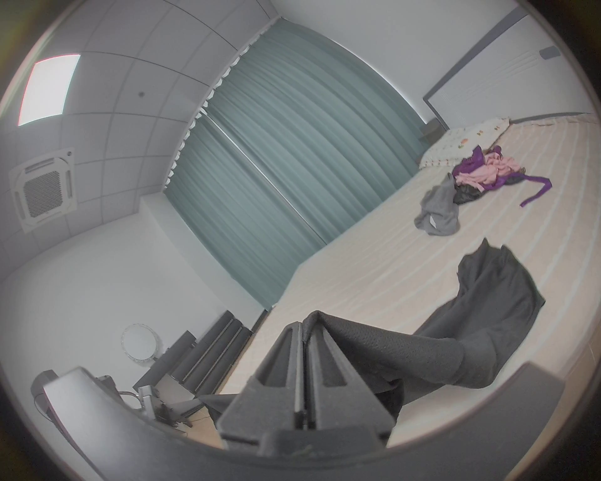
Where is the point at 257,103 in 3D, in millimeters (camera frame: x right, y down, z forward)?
(-494, -1606, 1516)

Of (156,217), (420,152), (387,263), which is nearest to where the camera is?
(387,263)

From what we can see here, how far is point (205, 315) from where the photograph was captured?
7.094ft

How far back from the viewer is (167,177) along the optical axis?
2260mm

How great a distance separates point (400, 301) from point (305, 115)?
1853mm

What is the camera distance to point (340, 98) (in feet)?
4.287

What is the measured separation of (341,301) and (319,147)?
5.058 ft

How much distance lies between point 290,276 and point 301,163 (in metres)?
1.468

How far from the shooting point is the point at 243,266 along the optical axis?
2429mm

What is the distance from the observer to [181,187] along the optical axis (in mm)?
2256

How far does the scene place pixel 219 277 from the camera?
2.432 metres

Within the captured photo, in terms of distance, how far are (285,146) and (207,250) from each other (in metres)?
2.066

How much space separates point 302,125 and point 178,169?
84.35 inches

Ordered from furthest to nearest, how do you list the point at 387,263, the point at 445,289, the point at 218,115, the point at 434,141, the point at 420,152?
the point at 218,115 > the point at 420,152 > the point at 434,141 > the point at 387,263 > the point at 445,289

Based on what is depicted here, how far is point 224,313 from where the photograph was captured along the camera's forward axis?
2.171m

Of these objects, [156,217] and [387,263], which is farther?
[156,217]

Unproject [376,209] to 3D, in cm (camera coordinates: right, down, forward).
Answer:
(64.7, -26.2, 128.5)

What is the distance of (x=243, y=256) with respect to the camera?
2.352 m

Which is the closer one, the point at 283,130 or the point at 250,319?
the point at 283,130

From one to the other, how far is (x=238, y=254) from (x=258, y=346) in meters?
1.761

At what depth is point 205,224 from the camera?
2350 millimetres

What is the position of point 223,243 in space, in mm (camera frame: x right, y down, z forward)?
(-1183, 50, 2375)
